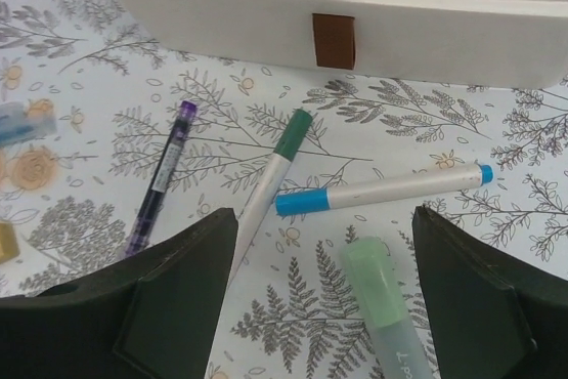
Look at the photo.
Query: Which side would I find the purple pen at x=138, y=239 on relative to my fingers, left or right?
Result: left
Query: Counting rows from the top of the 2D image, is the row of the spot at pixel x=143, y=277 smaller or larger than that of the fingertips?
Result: larger
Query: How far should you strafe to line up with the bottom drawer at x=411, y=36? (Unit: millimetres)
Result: right 43
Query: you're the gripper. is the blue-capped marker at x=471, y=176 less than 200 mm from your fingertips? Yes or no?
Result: yes
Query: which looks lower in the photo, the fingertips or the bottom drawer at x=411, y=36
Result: the fingertips
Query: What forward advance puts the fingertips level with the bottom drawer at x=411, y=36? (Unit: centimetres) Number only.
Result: 9.4
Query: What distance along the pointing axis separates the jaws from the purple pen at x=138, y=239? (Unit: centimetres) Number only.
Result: 3.8
